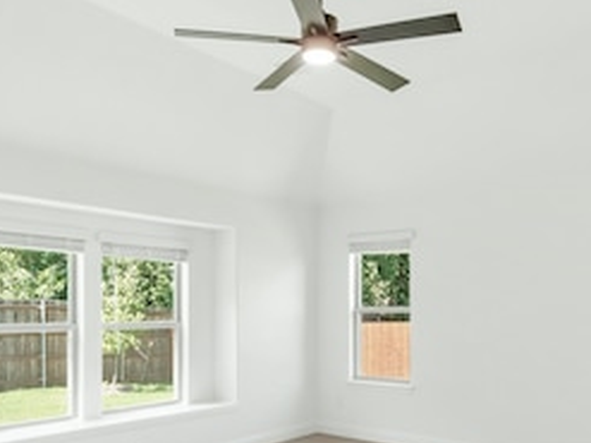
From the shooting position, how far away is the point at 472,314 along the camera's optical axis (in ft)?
19.2

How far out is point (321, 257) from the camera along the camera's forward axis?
7.08 m

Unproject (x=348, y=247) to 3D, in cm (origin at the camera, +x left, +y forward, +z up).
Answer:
(-56, 688, -31)

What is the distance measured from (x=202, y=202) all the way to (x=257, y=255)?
83cm

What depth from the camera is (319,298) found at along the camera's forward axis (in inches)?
277

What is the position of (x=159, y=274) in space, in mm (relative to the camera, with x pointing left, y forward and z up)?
(1237, 6121, -518)

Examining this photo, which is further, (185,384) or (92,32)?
(185,384)

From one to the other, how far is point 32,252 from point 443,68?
3.36m

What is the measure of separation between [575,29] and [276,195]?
10.5ft

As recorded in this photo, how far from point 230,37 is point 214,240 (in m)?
3.56

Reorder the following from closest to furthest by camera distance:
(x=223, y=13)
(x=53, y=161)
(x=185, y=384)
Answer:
(x=223, y=13), (x=53, y=161), (x=185, y=384)

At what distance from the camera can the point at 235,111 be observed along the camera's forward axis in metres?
5.40

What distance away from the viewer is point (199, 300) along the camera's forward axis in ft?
20.8

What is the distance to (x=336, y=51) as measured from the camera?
10.4ft

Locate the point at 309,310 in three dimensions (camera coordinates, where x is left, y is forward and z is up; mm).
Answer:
(-167, 7000, -978)

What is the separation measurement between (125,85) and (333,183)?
2.64 meters

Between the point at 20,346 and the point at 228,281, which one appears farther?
the point at 228,281

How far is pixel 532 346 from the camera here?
5.47 m

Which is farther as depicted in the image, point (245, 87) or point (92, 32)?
point (245, 87)

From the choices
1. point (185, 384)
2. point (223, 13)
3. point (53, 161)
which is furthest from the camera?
point (185, 384)

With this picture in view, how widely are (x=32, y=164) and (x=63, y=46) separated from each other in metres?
0.93

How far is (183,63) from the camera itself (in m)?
4.78

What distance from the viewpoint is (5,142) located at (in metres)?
4.61
